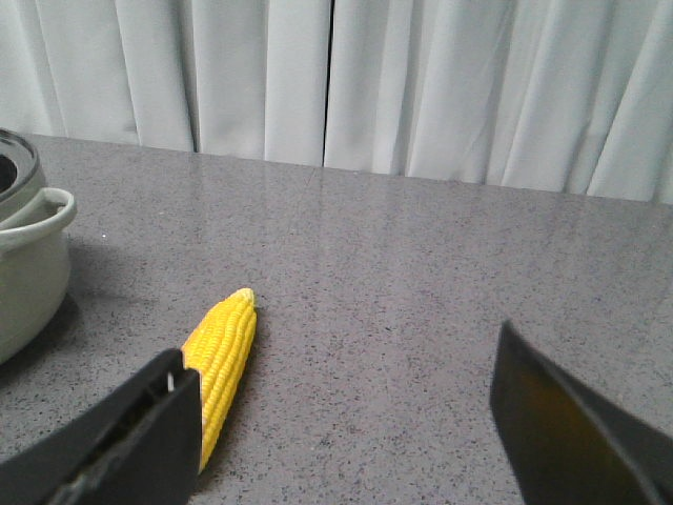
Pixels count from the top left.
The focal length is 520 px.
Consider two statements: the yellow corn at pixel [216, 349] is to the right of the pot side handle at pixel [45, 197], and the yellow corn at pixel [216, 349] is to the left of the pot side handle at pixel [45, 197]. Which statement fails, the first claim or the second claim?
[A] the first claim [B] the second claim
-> B
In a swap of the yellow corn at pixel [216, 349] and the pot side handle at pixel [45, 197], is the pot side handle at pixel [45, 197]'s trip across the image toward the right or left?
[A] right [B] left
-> A
